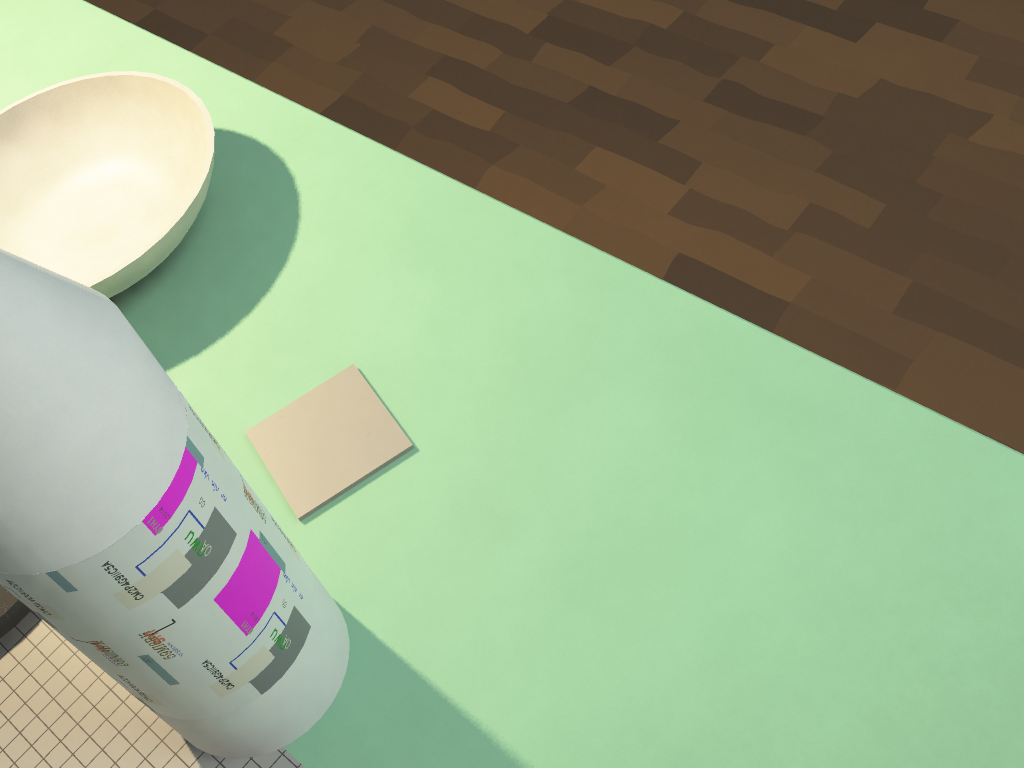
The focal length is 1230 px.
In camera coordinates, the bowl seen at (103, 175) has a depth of 67 centimetres.
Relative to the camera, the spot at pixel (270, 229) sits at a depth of 63 centimetres.
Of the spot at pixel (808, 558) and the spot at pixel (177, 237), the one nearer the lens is the spot at pixel (808, 558).
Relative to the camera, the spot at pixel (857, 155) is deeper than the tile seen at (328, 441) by 95 centimetres.
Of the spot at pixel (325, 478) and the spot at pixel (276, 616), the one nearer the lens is the spot at pixel (276, 616).
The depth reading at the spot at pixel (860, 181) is 146 centimetres.
